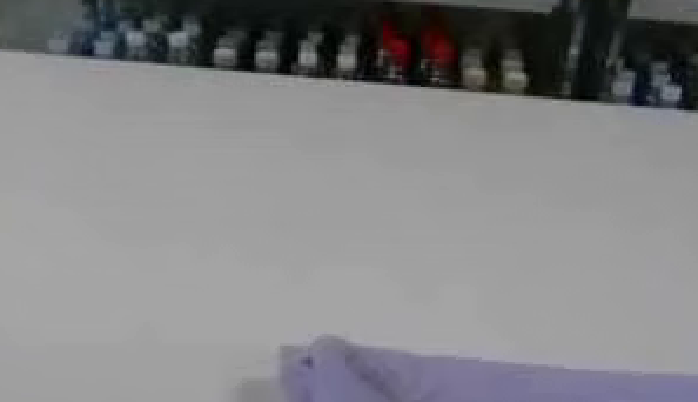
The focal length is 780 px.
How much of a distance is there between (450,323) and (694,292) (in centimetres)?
11.4

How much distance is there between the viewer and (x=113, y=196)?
1.300ft

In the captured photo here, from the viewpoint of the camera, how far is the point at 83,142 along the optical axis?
449 millimetres

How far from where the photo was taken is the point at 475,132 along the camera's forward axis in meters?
0.480

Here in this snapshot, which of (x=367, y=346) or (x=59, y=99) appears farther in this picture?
(x=59, y=99)

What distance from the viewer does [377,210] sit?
1.289ft

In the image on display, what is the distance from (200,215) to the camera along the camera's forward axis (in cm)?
38.3

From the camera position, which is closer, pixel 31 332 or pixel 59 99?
pixel 31 332

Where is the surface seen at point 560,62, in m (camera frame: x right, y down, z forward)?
(0.339, -0.218, 1.285)

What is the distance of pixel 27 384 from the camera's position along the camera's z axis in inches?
10.80

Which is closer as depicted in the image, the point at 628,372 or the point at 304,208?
the point at 628,372

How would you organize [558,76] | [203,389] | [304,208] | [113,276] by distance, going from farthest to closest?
[558,76]
[304,208]
[113,276]
[203,389]

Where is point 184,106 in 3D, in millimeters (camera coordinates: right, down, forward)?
(-103, -57, 498)

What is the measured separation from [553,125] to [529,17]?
1.000m

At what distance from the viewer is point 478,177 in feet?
1.402

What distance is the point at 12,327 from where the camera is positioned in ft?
0.993

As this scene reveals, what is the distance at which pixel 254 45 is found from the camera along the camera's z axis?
1.395 meters

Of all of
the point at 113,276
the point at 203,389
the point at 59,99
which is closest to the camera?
the point at 203,389

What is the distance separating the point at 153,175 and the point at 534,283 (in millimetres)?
207

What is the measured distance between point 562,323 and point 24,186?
0.276 meters

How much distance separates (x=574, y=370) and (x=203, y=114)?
29.5 centimetres

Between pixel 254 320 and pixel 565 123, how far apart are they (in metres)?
0.272

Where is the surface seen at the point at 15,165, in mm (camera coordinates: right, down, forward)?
(-181, -18, 423)
